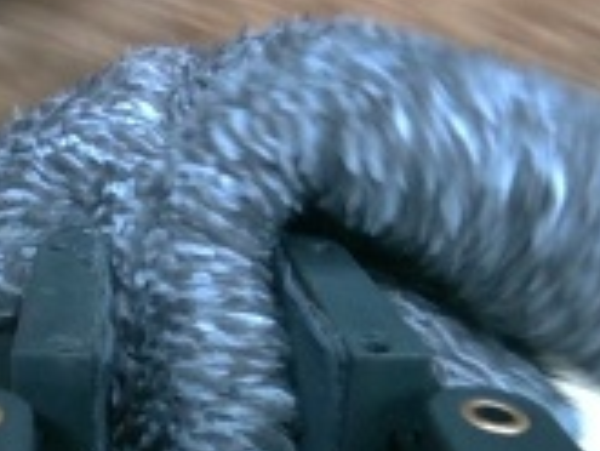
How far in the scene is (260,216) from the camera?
84 mm

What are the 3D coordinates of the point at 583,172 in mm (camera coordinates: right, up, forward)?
(26, 5, 84)

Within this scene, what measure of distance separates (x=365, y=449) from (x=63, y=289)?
31 millimetres

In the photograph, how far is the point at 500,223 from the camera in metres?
0.084

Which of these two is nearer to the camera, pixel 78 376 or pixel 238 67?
pixel 78 376

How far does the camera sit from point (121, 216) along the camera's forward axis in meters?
0.085

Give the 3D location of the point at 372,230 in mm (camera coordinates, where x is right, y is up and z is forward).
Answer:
(7, -1, 87)

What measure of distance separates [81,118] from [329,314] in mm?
36

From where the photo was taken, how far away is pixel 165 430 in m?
0.077

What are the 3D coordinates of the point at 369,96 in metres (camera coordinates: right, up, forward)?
(0.007, 0.013, 0.085)

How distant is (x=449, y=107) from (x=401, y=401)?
1.21 inches

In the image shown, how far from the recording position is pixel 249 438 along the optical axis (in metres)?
0.076

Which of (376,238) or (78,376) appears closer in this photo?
(78,376)

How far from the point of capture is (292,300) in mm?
80

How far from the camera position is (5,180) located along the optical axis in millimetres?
85

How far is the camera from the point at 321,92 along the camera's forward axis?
0.086 m

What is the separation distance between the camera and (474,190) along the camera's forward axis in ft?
0.272

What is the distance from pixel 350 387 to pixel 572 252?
0.029 meters
